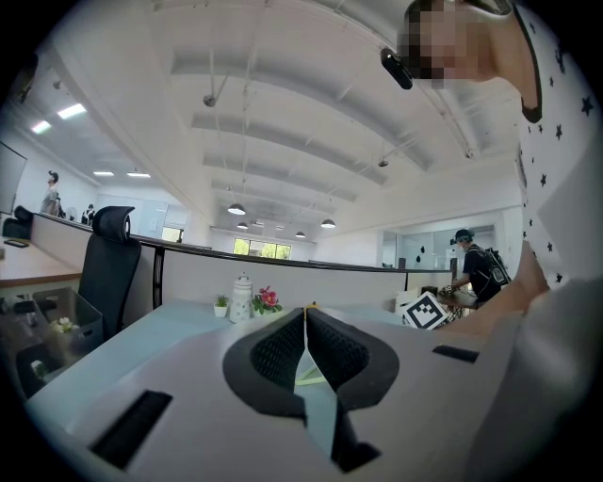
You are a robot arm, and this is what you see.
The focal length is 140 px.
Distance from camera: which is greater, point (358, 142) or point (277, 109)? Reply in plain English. I think point (358, 142).
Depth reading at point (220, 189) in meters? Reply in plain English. Its depth is about 4.46 m.
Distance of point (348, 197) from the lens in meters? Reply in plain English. It's 5.10 m away.
